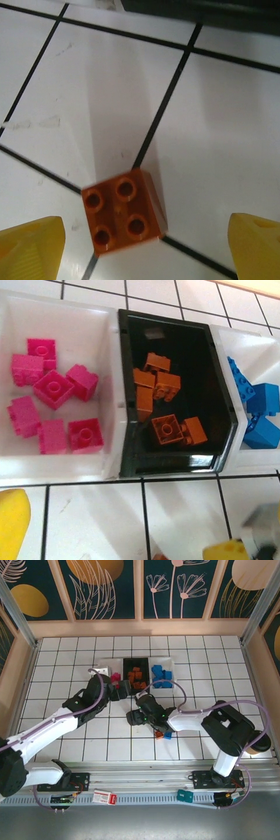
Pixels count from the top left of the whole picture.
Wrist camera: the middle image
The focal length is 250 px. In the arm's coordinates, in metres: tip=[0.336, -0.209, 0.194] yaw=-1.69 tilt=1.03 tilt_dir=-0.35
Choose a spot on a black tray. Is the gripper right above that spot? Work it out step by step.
Black tray: pixel (170, 462)
Spot straight below the gripper: (84, 534)
Offset right in the image ~ 0.074 m
Offset up in the image ~ 0.067 m
Image right, in the arm's axes = (cos(yaw), sin(yaw)) = (cos(-1.69), sin(-1.69)) = (-0.119, -0.993)
Image up, in the arm's axes = (-sin(yaw), cos(yaw)) = (0.993, -0.119)
Move = offset right * image right + offset up * image up = 0.074 * (-0.119, -0.993) + 0.067 * (0.993, -0.119) = (0.058, -0.081) m
Target = tip + move = (0.336, -0.209) + (0.058, -0.081) = (0.394, -0.290) m
Distance to move = sqrt(0.058**2 + (-0.081)**2) = 0.100 m
Lined up (within 0.02 m)? 0.100 >= 0.02, so no
